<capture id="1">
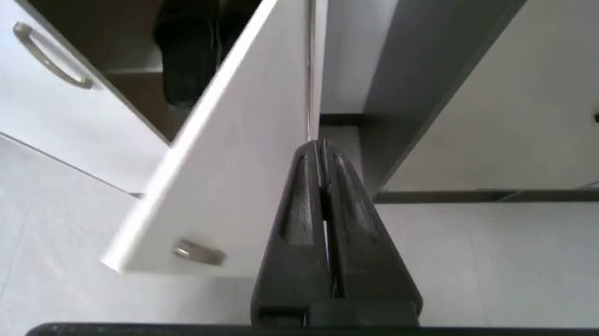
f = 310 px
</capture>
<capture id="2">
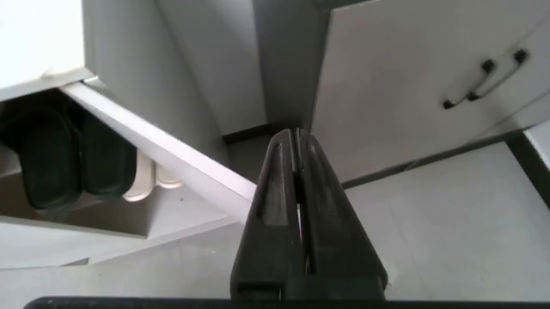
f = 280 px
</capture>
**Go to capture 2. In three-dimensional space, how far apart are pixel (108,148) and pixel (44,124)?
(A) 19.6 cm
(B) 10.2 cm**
B

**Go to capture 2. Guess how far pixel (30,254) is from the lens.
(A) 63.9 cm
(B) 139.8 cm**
A

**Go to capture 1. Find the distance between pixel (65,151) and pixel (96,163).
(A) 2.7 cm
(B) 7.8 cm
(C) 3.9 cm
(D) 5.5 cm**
B

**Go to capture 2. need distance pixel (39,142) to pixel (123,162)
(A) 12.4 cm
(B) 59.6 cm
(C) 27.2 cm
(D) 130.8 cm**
A

